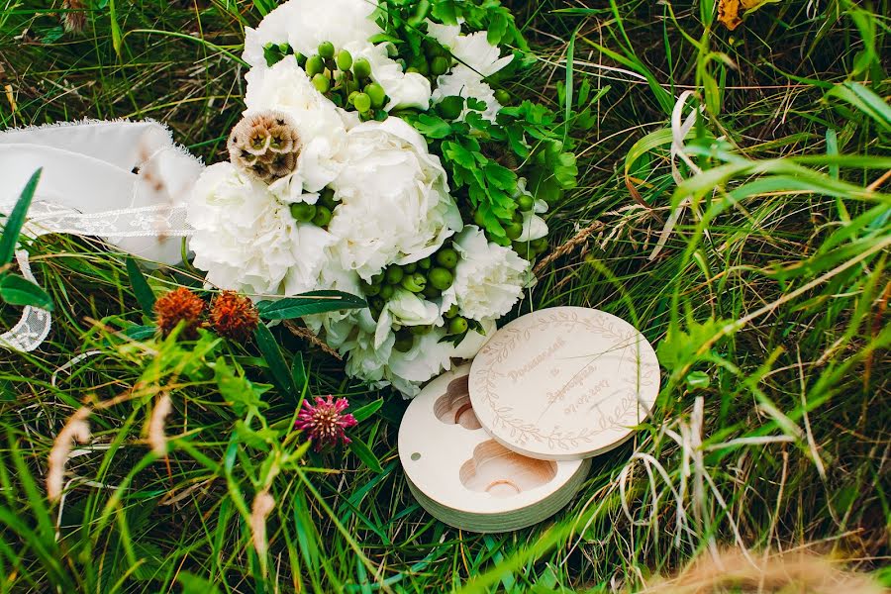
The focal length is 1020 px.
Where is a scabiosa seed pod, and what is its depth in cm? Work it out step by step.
Pixel: (265, 145)
Edges: (228, 144), (300, 147)
Span in pixels = √((300 − 228)² + (147 − 144)²) = 72 px
Physical span ≈ 3.2 cm
Distance from the camera = focal length × physical span ÷ span in pixels = 1020 × 3.2 ÷ 72 = 45.3 cm
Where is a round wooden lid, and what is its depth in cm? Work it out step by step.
Pixel: (564, 382)
Edges: (471, 396), (657, 370)
Span in pixels = √((657 − 471)² + (396 − 370)²) = 188 px
Physical span ≈ 9.5 cm
Distance from the camera = focal length × physical span ÷ span in pixels = 1020 × 9.5 ÷ 188 = 51.5 cm
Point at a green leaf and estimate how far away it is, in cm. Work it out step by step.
Pixel: (309, 305)
Edges: (257, 311), (363, 299)
Span in pixels = √((363 − 257)² + (311 − 299)²) = 107 px
Physical span ≈ 5.0 cm
Distance from the camera = focal length × physical span ÷ span in pixels = 1020 × 5.0 ÷ 107 = 47.7 cm
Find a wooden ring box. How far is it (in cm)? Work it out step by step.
Pixel: (526, 418)
Edges: (417, 499), (641, 335)
Span in pixels = √((641 − 417)² + (499 − 335)²) = 278 px
Physical span ≈ 14.0 cm
Distance from the camera = focal length × physical span ÷ span in pixels = 1020 × 14.0 ÷ 278 = 51.4 cm
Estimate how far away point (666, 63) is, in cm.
60.5
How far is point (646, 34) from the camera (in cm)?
60.3
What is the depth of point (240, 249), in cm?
46.2
